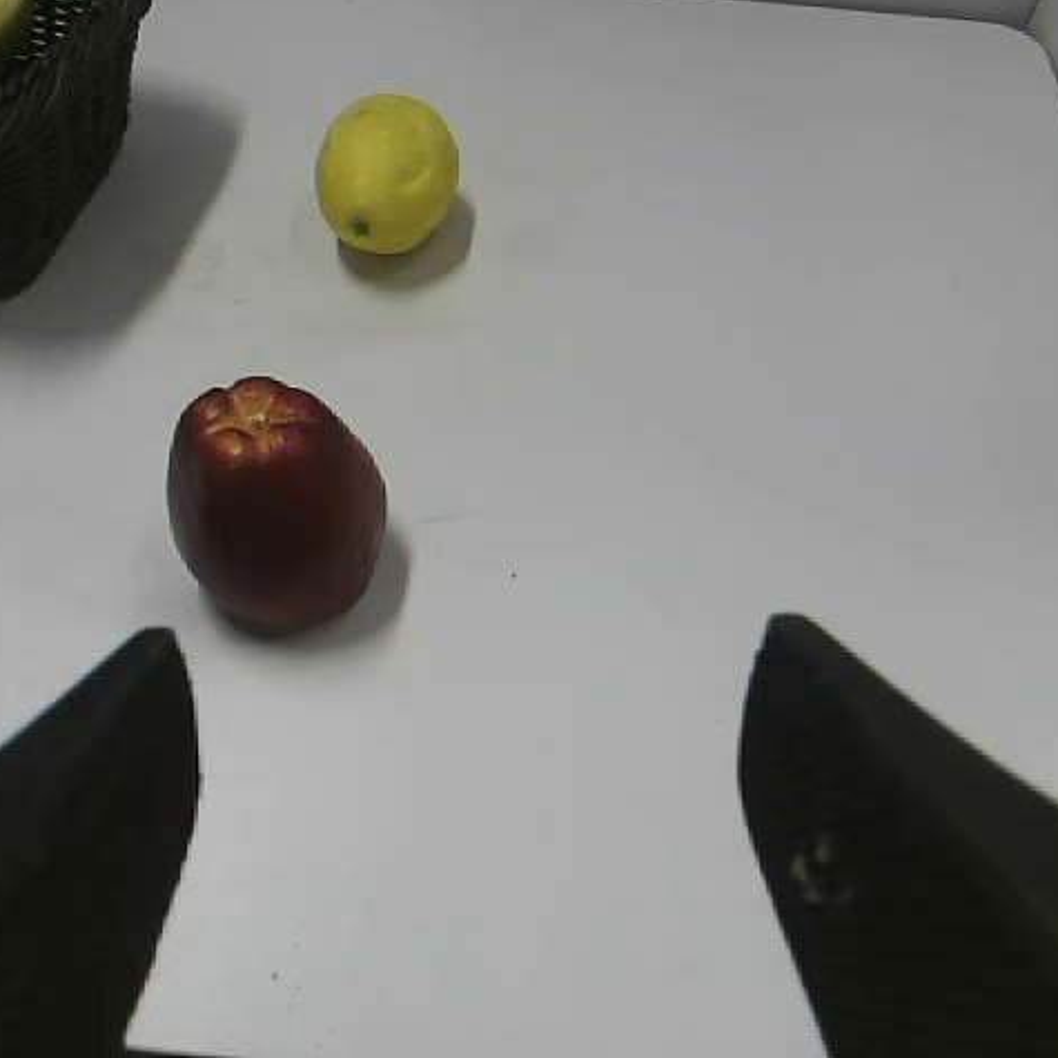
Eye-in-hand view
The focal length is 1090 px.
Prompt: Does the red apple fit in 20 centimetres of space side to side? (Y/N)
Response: Y

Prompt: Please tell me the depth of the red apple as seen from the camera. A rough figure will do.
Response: 33 centimetres

